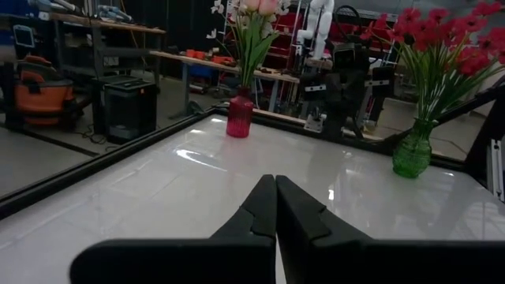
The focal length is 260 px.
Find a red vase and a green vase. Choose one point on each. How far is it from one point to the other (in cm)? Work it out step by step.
Red vase: at (241, 103), depth ≈ 62.2 cm
Green vase: at (413, 152), depth ≈ 55.5 cm
Difference in the image plane ≈ 39.7 cm
Depth difference = 62.2 - 55.5 = 6.7 cm
Total distance = √(difference in the image plane² + depth difference²) = √(39.7² + 6.7²) = 40.3 cm
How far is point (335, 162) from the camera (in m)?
0.60
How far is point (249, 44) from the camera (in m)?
0.55
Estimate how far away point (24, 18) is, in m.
3.07
